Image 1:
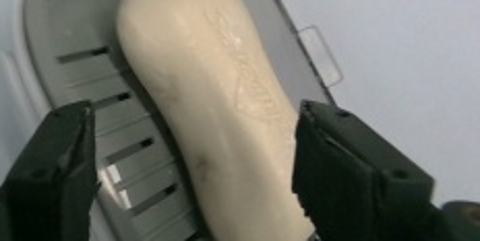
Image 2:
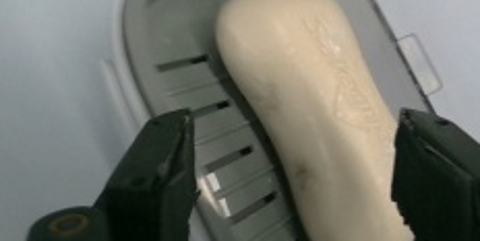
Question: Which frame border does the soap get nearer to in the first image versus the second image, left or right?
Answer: Left.

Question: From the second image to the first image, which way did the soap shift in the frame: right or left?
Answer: Left.

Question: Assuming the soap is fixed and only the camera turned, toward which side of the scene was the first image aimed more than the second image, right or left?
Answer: Right.

